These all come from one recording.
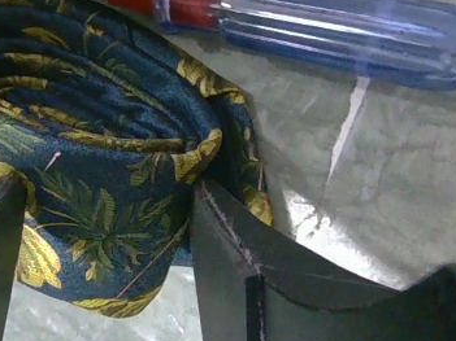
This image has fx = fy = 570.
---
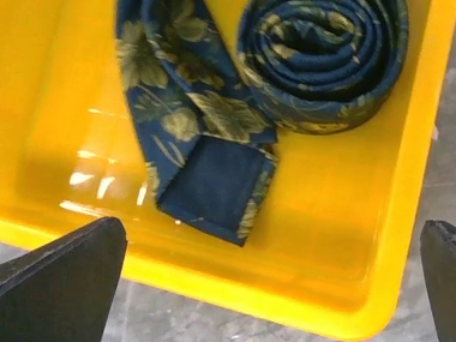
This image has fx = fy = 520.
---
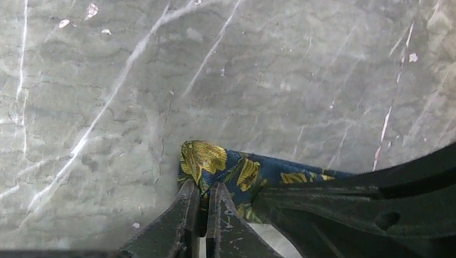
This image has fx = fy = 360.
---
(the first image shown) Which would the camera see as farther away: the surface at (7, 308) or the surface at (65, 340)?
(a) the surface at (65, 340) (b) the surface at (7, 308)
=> a
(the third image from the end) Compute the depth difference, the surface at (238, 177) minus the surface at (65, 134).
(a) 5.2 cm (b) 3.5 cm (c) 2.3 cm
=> b
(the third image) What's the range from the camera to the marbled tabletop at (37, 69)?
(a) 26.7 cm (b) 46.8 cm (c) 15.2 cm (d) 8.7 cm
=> c
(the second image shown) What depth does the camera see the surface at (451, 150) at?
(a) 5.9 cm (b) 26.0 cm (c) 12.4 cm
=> b
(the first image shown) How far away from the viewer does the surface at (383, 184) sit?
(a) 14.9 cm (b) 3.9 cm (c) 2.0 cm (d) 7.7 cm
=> a
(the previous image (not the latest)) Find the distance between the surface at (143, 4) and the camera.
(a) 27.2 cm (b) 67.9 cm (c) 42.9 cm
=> a
